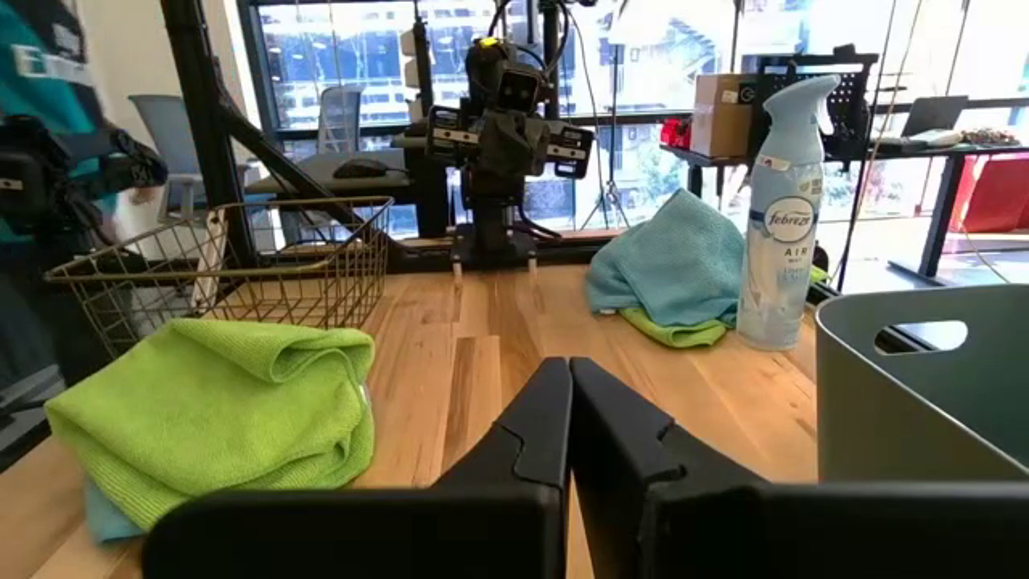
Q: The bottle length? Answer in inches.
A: ~9.4 inches
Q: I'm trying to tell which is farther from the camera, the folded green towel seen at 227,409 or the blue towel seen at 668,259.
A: The blue towel
